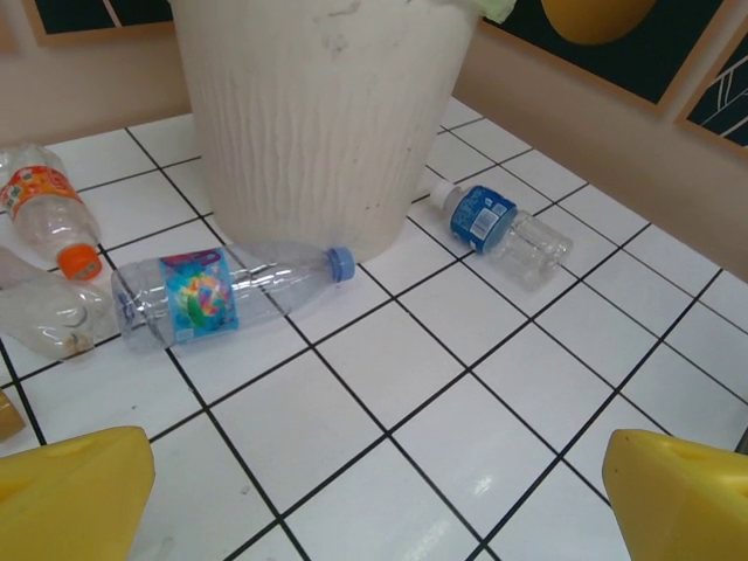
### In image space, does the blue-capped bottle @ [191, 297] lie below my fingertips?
No.

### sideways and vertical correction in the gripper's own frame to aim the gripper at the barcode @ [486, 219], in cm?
To center the barcode @ [486, 219] on the tool axis, the gripper moves 11.6 cm to the right and 8.1 cm down.

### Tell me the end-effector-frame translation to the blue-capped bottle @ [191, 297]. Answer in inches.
Move the gripper 5.4 in to the left, 3.5 in down and 9.1 in forward.

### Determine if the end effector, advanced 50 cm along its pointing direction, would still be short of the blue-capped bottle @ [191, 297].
No

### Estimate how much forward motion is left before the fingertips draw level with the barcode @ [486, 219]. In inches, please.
15.4 in in the pointing direction.

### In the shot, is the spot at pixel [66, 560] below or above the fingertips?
In the shot, the spot at pixel [66, 560] is below the fingertips.

